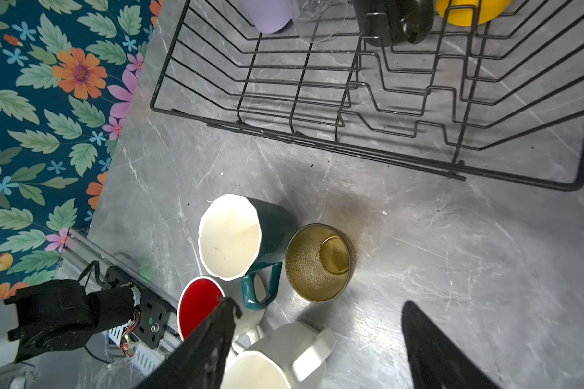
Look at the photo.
Prompt: To bring the yellow mug seen at (461, 17) toward the dark green mug seen at (247, 229), should the gripper drag it leftward in the image? Answer in JSON.
Response: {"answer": "yes"}

Prompt: Which image direction, right or left, takes a centred tool away from the yellow mug seen at (461, 17)? Answer in JSON.
Response: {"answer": "left"}

Prompt: Which half of the photo could you skip when looking for the glossy black mug seen at (396, 20), right or left? Answer in JSON.
Response: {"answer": "left"}

Prompt: If you push the dark green mug seen at (247, 229) sideways from its left side, as seen from the camera, does it move toward the gripper or away from the gripper? Answer in JSON.
Response: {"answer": "toward the gripper"}

Prompt: Sliding a ruler held flat across the picture from its bottom edge upward, which of the white mug seen at (281, 362) or the glossy black mug seen at (396, 20) does the ruler reach first? Answer in JSON.
Response: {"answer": "the white mug"}

